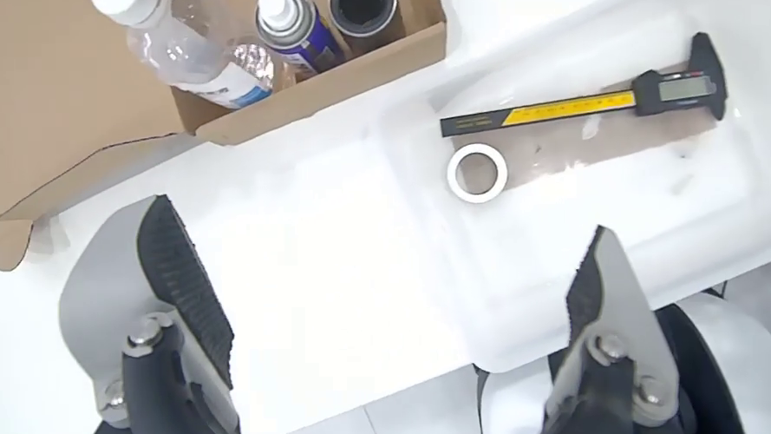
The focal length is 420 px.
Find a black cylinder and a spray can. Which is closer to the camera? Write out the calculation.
Black cylinder: at (366, 17), depth ≈ 31.3 cm
Spray can: at (289, 23), depth ≈ 26.9 cm
Compare the depths: 26.9 < 31.3
Closer: spray can
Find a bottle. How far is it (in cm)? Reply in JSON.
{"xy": [185, 33], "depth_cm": 23.3}
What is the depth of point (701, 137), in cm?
34.3
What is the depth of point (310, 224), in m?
0.383
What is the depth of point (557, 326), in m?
0.366
